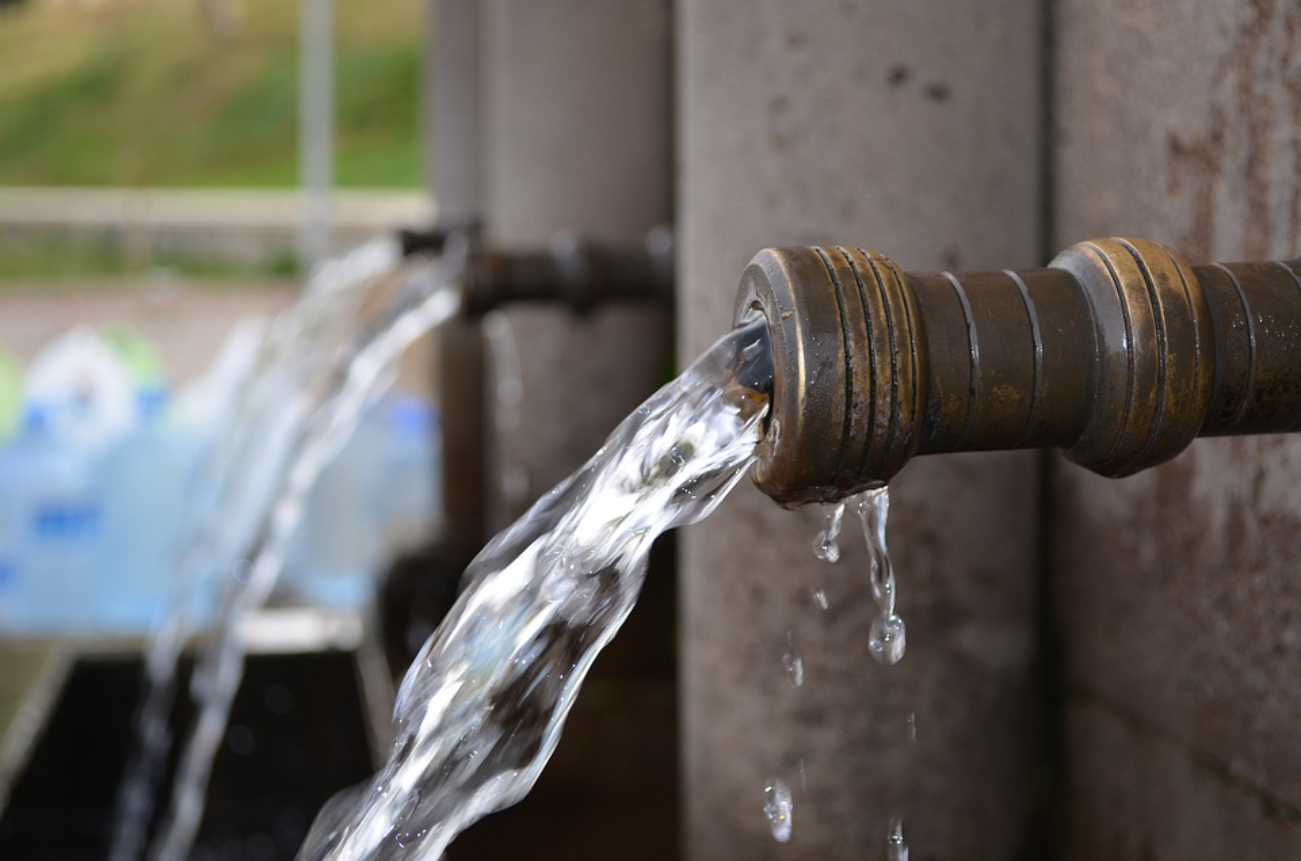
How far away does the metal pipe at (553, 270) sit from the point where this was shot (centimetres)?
roughly 113.5 cm
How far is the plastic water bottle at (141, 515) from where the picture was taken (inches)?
roughly 91.0 in
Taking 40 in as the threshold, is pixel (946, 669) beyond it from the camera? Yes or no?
no
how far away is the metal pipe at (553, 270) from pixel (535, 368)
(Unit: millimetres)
roughly 303 mm
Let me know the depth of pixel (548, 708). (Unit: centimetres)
roughly 66.8 cm
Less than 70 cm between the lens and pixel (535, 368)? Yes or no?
no
